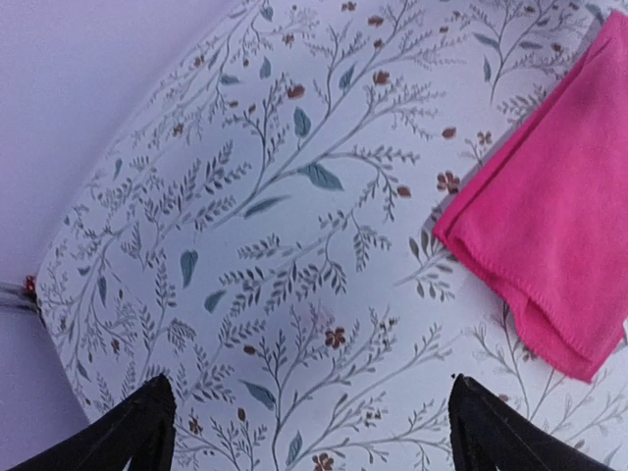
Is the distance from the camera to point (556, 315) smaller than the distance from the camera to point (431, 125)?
yes

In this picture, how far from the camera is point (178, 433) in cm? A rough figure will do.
23 cm

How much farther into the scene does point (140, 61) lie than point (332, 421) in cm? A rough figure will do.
13 cm

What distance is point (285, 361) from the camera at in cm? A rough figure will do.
22 cm

